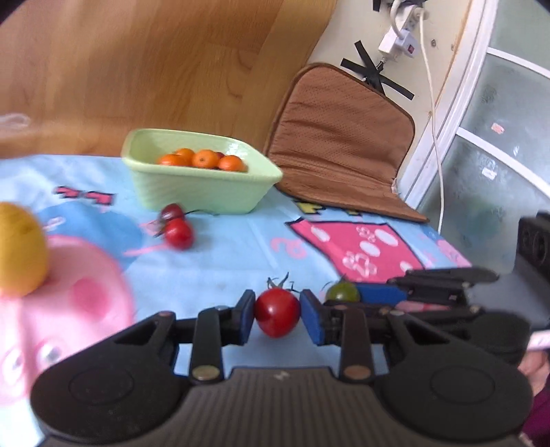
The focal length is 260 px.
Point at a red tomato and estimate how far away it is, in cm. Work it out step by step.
Position in the image: (275, 308)
Edge pixels: (261, 293), (292, 329)
Span in the image = √((292 − 261)² + (329 − 293)²) = 48 px
True span ≈ 2.9 cm
Depth = focal length × true span ÷ span in the image = 260 × 2.9 ÷ 48 = 15.7 cm
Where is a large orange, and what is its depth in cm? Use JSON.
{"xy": [205, 159], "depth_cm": 31.9}
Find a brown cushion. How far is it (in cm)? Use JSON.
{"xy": [339, 142], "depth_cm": 50.0}
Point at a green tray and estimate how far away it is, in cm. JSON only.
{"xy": [207, 189], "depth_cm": 23.7}
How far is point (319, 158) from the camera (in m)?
0.501
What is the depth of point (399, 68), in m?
0.446
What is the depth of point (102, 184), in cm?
24.4
